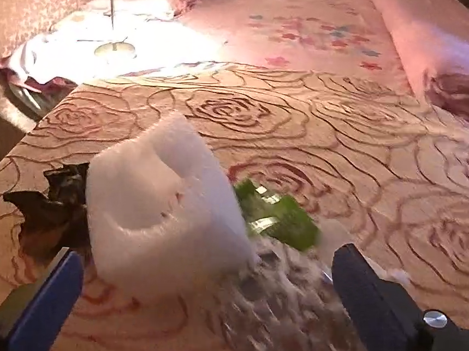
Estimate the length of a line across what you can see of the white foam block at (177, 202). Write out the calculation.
Real size: about 6.5 cm
Edge pixels: (90, 239), (229, 182)
Apparent size = sqrt((229 - 90)^2 + (239 - 182)^2) = 150 px
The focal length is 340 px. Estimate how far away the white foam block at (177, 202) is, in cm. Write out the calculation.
Distance from the camera = focal length * real size / apparent size = 340 * 6.5 / 150 = 14.7 cm
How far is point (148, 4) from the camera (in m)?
1.054
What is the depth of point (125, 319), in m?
0.149
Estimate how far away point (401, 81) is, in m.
0.687
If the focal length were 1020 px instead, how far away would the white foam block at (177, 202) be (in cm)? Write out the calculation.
Distance from the camera = focal length * real size / apparent size = 1020 * 6.5 / 150 = 44.2 cm
